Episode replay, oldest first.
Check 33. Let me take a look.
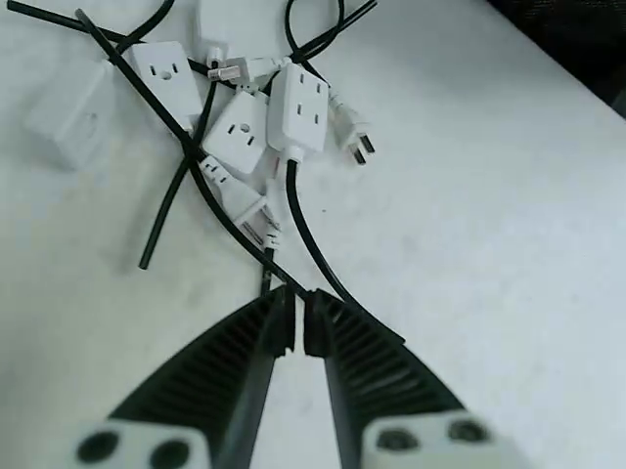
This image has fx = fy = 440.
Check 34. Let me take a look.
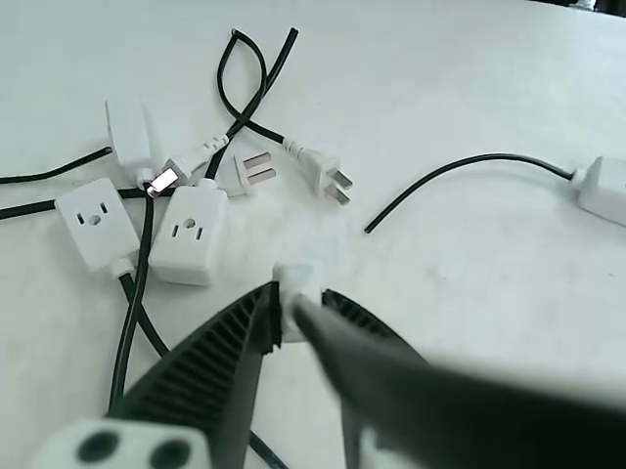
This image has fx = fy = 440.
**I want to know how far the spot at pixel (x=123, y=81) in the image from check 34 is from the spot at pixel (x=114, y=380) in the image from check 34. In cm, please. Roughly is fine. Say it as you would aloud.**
twenty-one centimetres

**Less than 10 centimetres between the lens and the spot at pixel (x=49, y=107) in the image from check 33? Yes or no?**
no

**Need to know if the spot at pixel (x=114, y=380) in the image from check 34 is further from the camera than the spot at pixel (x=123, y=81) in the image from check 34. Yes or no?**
no

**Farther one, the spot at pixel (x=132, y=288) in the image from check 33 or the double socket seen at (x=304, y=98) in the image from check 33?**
the double socket seen at (x=304, y=98) in the image from check 33

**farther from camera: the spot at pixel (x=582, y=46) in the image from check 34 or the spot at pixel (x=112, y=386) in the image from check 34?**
the spot at pixel (x=582, y=46) in the image from check 34

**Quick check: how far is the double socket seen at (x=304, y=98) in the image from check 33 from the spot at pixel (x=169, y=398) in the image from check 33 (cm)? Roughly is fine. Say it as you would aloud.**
twenty-two centimetres

